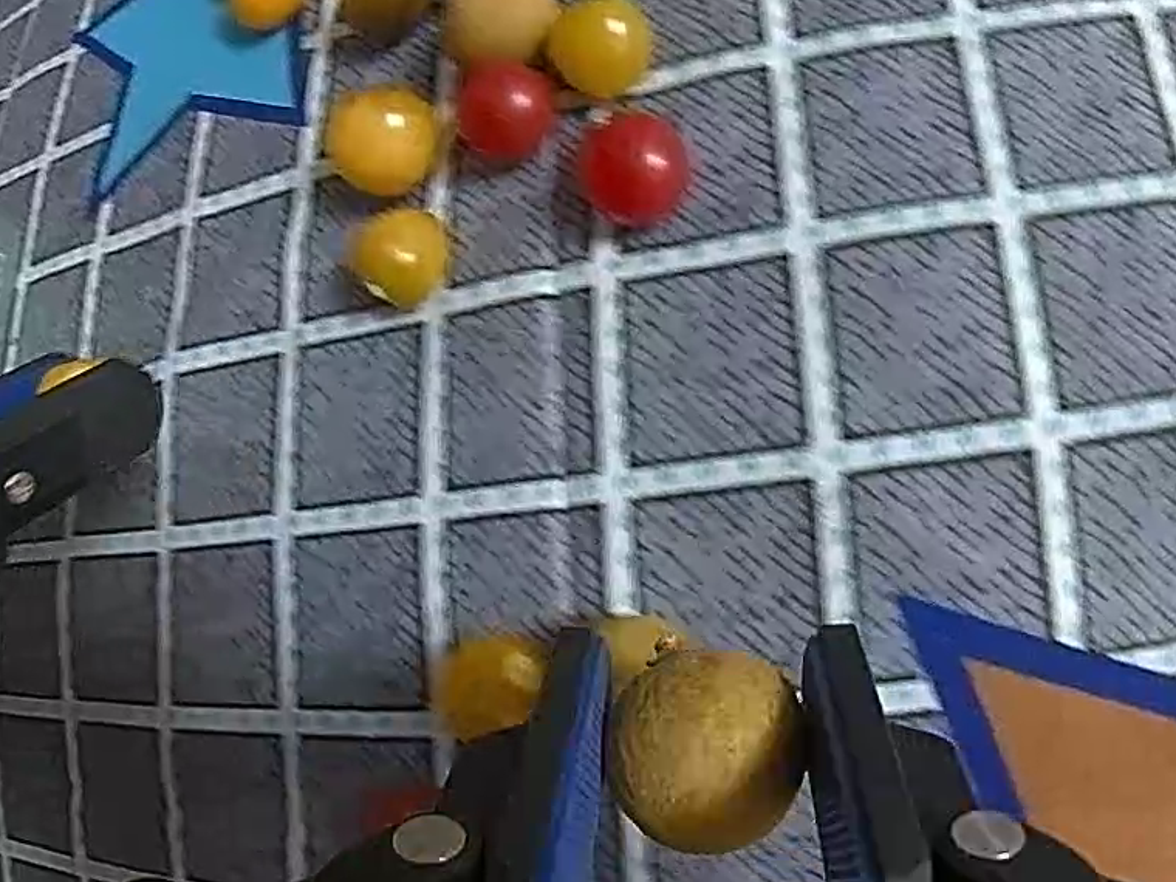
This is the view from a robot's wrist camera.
**Is the red tomato near 633,161 over 0.04 m wide? Reply YES or NO.**
NO.

**In this wrist-camera image, is the red tomato near 633,161 farther from the camera than the larger speckled brownish-yellow fruit near 703,763 or closer to it?**
Farther.

**To bring the red tomato near 633,161 over to the larger speckled brownish-yellow fruit near 703,763, does the robot need to move it down or up in the image?**
Down.

